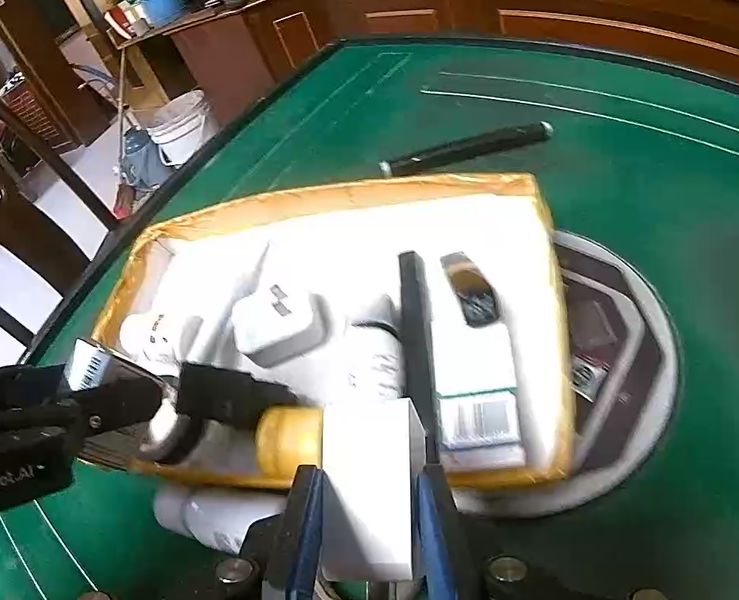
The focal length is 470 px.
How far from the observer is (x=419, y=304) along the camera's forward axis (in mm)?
262

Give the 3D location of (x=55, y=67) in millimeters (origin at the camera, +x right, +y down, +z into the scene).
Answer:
(-2366, -1861, 2699)

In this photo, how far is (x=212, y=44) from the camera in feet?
4.579

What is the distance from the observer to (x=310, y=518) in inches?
3.56

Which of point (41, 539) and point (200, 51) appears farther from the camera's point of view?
point (200, 51)

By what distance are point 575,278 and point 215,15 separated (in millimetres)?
1489

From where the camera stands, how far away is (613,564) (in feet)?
0.551

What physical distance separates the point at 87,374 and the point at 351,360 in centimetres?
12.6

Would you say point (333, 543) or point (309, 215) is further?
point (309, 215)

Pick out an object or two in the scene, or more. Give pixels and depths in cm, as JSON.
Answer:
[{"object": "round inset", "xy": [625, 360], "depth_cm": 22.7}, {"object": "white plug charger", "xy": [280, 324], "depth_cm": 26.9}, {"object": "white bottle", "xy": [210, 518], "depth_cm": 20.5}]

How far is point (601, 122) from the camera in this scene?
0.362 metres

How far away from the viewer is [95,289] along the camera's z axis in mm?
418

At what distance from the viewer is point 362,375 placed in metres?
0.224

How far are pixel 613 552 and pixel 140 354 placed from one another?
30.6 centimetres

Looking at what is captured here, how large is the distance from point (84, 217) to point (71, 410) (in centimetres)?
263.4

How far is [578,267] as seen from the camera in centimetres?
27.3

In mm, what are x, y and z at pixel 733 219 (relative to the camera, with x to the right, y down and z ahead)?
(260, -67, 263)

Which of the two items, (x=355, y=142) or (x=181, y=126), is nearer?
(x=355, y=142)
